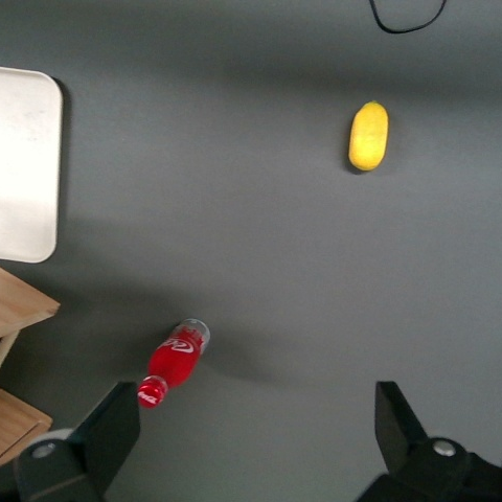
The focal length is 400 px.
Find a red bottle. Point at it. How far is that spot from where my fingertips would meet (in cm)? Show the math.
Where the fingertips would meet: at (252, 389), depth ≈ 15.5 cm
Red bottle: at (174, 360), depth ≈ 47.8 cm
Ahead = object depth − fingertip depth = 47.8 − 15.5 = 32.3 cm
Right of the fingertips ≈ -11.4 cm
Down from the fingertips ≈ 7.6 cm
Straight-line distance = √(ahead² + right² + down²) = √(32.3² + (-11.4)² + 7.6²) = 35.1 cm
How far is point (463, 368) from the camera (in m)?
0.610
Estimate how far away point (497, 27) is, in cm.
53.9
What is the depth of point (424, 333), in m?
0.603
